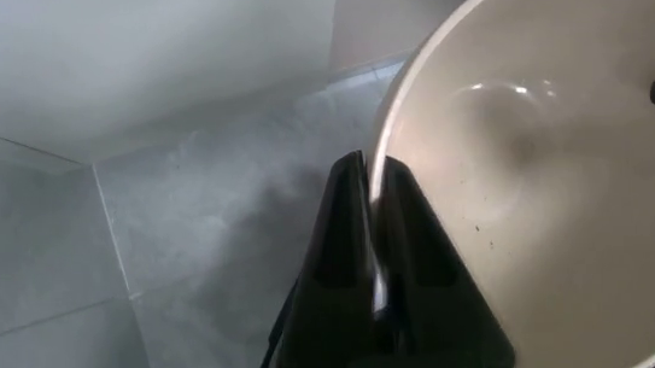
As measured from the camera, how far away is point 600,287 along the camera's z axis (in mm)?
154

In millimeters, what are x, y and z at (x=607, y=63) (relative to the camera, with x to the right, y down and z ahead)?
(111, -48, 151)

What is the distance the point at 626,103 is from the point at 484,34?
0.069 metres

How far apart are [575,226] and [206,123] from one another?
54.4cm

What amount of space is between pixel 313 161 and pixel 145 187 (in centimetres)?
29.8

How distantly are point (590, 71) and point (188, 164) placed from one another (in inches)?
25.81

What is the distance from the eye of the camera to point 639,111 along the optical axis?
6.07 inches

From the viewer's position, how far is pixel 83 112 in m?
0.445

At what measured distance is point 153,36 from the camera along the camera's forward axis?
35.6cm

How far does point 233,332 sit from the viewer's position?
681 millimetres

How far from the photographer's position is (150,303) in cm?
67.6

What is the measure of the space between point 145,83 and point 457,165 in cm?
37.6

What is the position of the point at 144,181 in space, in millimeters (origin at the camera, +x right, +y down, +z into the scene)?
(-321, -4, 697)

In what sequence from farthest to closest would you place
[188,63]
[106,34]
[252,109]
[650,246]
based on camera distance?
[252,109]
[188,63]
[106,34]
[650,246]

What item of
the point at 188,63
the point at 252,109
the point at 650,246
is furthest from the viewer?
the point at 252,109

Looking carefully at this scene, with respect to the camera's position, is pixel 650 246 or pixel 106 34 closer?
pixel 650 246

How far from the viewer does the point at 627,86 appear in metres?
0.153

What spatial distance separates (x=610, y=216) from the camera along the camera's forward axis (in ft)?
0.532

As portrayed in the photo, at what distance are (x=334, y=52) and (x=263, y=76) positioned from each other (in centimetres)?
16.9

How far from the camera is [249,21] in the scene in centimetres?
38.3

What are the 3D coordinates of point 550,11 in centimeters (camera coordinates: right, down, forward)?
(8.0, -6.2, 13.7)

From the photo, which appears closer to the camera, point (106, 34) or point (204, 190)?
point (106, 34)

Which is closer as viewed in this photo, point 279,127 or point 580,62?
point 580,62
